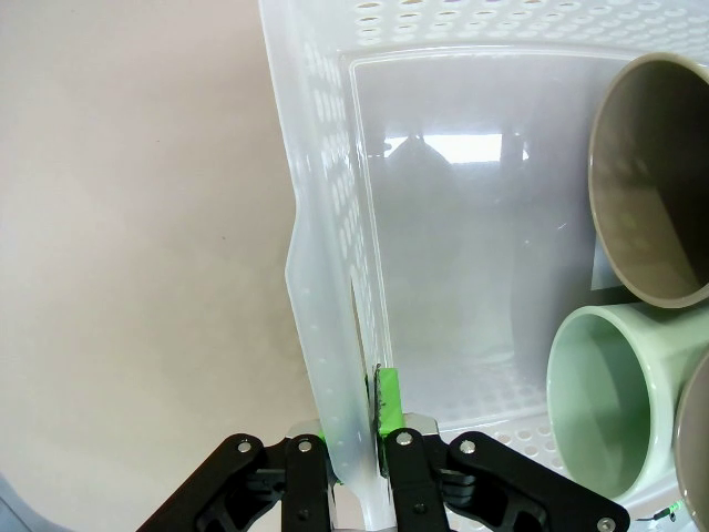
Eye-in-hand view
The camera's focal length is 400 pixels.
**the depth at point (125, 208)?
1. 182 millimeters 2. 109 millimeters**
1

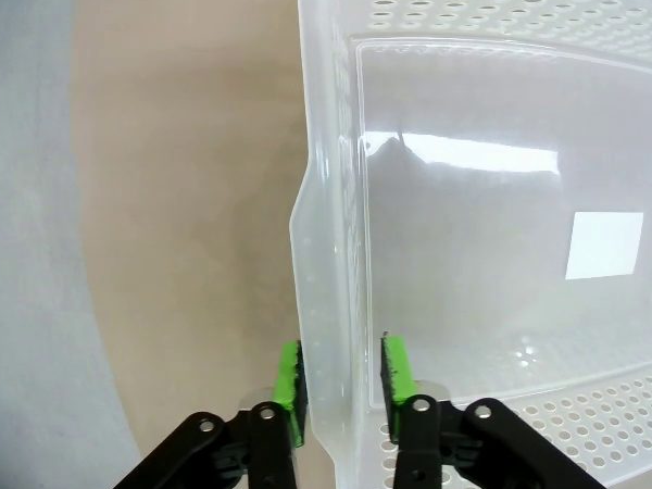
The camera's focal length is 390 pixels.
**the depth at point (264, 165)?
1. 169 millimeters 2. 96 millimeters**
1

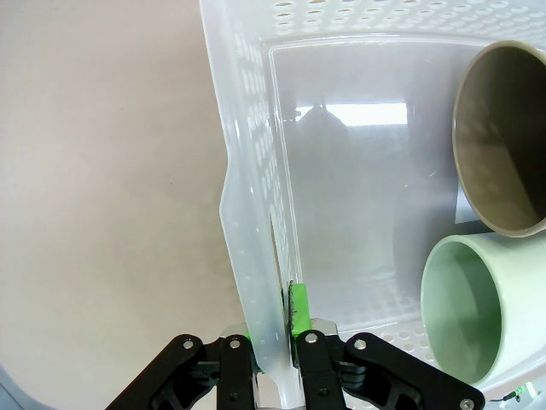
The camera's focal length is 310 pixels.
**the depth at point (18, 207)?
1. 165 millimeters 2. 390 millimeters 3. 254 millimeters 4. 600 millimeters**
1

